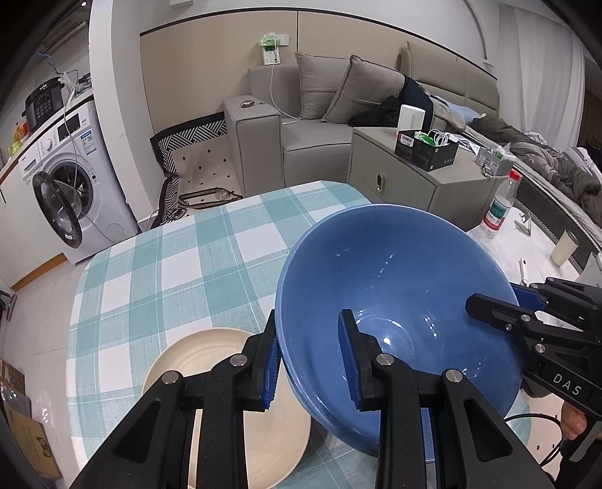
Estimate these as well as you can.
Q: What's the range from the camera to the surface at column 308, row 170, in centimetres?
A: 102.1 cm.
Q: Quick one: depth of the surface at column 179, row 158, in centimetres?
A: 135.3 cm.
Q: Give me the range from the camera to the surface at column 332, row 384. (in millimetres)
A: 123 mm.
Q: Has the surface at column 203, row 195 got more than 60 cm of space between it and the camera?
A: Yes.
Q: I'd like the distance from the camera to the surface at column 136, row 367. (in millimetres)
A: 236 mm.
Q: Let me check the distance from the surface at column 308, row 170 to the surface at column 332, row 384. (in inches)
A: 40.4 in.
